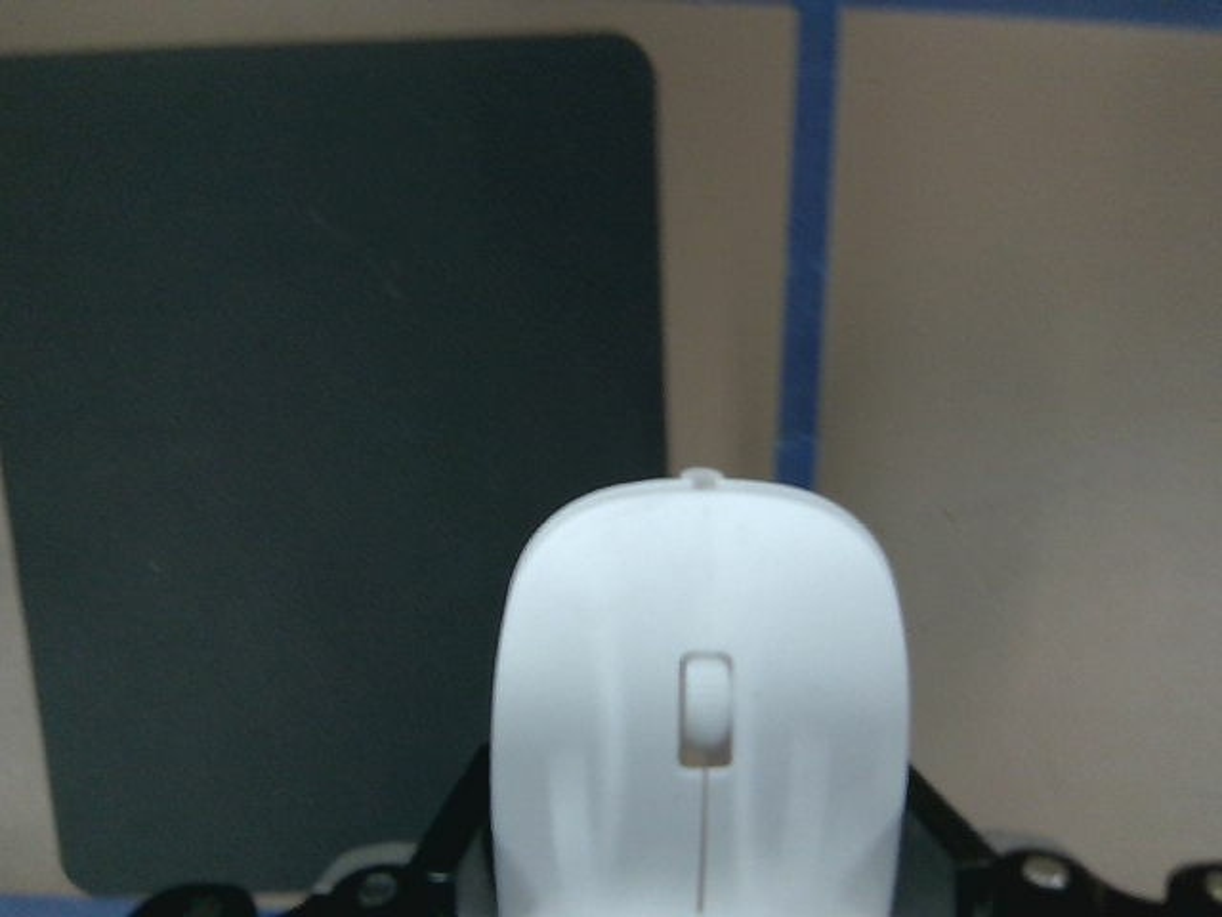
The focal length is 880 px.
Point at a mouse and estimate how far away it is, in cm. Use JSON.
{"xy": [697, 746], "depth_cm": 11.9}
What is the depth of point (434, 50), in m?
0.193
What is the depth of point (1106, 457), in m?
0.207
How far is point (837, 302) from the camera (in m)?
0.201
